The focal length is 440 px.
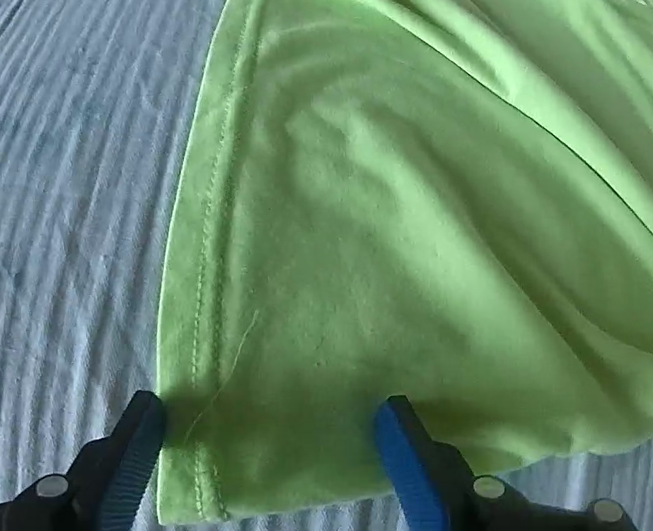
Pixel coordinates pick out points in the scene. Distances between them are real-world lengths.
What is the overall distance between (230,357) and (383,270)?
55mm

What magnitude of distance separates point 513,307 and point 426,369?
3.7 centimetres

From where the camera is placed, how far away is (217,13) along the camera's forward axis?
17.1cm

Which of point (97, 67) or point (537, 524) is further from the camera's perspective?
point (97, 67)

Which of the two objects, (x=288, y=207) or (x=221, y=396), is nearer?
(x=221, y=396)

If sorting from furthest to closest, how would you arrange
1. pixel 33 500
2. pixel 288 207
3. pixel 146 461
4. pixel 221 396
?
1. pixel 288 207
2. pixel 221 396
3. pixel 146 461
4. pixel 33 500

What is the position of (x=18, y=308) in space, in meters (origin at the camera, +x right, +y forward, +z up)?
(-0.104, 0.121, -0.013)

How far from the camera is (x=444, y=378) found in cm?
13.1

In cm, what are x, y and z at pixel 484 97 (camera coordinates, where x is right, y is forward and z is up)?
(7.1, 17.2, 7.3)

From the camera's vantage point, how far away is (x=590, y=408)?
0.427 ft

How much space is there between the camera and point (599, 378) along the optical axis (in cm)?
13.6

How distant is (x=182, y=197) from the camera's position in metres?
0.14

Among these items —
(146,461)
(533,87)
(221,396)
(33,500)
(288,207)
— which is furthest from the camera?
(533,87)

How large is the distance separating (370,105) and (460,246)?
64 millimetres

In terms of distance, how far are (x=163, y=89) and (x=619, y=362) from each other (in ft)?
0.68

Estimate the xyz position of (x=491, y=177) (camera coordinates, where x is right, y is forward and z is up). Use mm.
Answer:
(64, 157, 34)

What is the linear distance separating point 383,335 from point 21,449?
12.5cm

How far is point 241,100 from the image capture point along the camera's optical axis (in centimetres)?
15.1

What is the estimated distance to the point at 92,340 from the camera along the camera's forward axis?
12.2cm

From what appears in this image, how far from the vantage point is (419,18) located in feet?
0.58

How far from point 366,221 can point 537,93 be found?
0.10m

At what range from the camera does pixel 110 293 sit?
0.13 meters
